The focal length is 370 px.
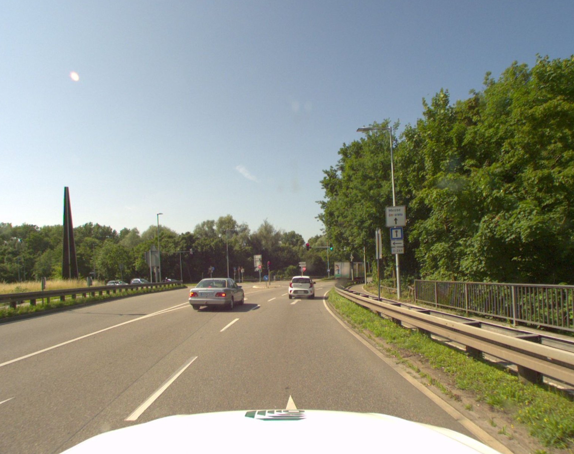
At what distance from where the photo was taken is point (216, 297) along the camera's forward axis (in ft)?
48.0

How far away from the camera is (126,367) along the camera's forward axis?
19.4ft

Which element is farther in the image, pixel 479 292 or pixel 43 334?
pixel 479 292

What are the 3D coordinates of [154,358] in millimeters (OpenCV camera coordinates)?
(-2512, 2462, 6570)

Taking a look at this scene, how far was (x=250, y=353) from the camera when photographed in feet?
23.0

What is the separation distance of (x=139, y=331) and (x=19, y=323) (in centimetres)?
508

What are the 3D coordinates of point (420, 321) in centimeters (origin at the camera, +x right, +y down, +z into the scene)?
(261, 184, 717)

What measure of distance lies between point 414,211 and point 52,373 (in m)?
18.5

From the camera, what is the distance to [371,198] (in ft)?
71.9

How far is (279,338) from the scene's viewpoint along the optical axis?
29.2 ft

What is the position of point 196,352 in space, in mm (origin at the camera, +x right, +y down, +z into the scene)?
(-1841, 2511, 7090)

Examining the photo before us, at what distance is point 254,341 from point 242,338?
744 millimetres

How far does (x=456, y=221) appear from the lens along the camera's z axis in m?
13.0

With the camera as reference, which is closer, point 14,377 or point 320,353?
point 14,377

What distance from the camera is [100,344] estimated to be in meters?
8.03

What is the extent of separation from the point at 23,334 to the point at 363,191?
17487 mm

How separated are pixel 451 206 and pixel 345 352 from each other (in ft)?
24.6

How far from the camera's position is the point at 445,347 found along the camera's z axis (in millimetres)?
6600

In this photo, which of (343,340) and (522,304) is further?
(522,304)

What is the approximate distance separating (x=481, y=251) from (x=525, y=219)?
1872 millimetres

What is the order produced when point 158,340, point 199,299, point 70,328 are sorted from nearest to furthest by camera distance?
point 158,340, point 70,328, point 199,299

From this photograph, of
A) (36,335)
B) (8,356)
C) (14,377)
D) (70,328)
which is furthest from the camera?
(70,328)

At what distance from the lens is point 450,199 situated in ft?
45.8
